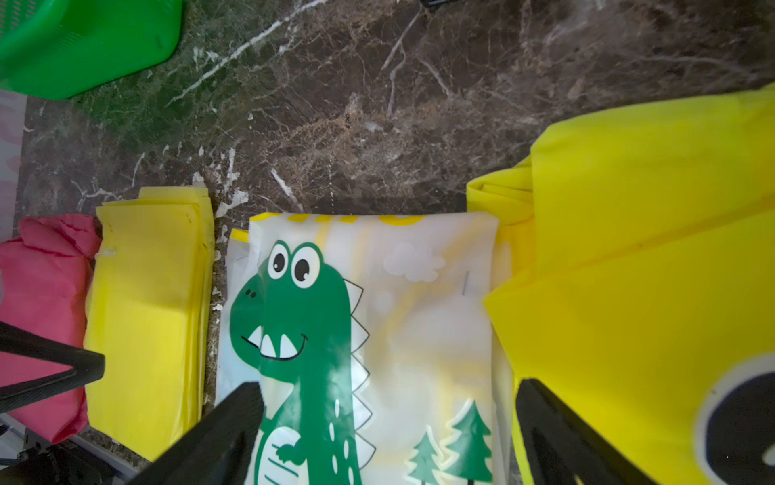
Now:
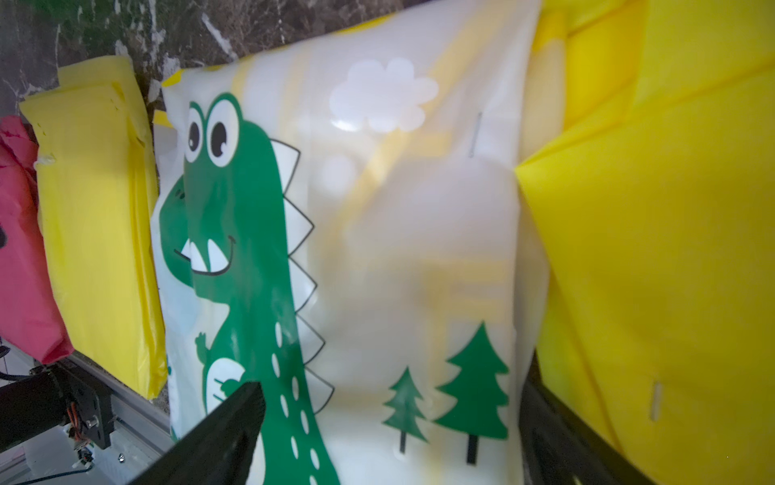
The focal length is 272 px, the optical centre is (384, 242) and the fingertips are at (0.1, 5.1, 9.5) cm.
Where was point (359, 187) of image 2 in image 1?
[397, 312]
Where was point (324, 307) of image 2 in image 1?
[373, 389]
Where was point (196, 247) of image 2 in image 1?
[269, 338]
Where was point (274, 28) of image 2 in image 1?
[326, 186]
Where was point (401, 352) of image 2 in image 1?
[422, 421]
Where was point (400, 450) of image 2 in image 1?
out of view
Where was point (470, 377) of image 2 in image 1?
[467, 438]
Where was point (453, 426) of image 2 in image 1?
[457, 474]
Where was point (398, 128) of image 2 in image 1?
[422, 280]
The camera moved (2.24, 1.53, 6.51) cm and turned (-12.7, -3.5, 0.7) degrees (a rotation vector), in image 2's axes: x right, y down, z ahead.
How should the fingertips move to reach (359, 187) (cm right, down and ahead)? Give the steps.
Match in image 1: (397, 312)
Lens distortion: small, but non-square pixels can throw off triangulation
Estimated depth: about 8.6 cm
Right of the camera = (x - centre x) * depth / focal length = (359 - 384) * 8.6 / 272 = -0.8 cm
Down from the camera = (y - centre y) * depth / focal length = (187 - 242) * 8.6 / 272 = -1.7 cm
Offset = (right, down, depth) - fingertips = (-0.8, -1.7, 8.6) - (0.1, 5.1, 9.5) = (-0.9, -6.8, -0.9) cm
Between the fingers? no
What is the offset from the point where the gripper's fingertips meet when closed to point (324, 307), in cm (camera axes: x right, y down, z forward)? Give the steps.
Match in image 1: (373, 389)
Lens distortion: small
Corrected for the turn = (373, 389) rotated by (12.7, 3.5, -0.7) degrees = (391, 318)
Parallax in x = 391 - 324 = 67 px
Pixels from centre = 391 - 384 = 7 px
Depth = (focal length * move right - pixels from centre * move ahead) / parallax = (272 * 2.24 - 7 * 6.51) / 67 = (609.28 - 45.57) / 67 = 563.71 / 67 = 8.4 cm
Right of the camera = (x - centre x) * depth / focal length = (324 - 384) * 8.4 / 272 = -1.9 cm
Down from the camera = (y - centre y) * depth / focal length = (307 - 242) * 8.4 / 272 = 2.0 cm
Offset = (right, down, depth) - fingertips = (-1.9, 2.0, 8.4) - (0.1, 5.1, 9.5) = (-2.0, -3.1, -1.1) cm
Between the fingers? no
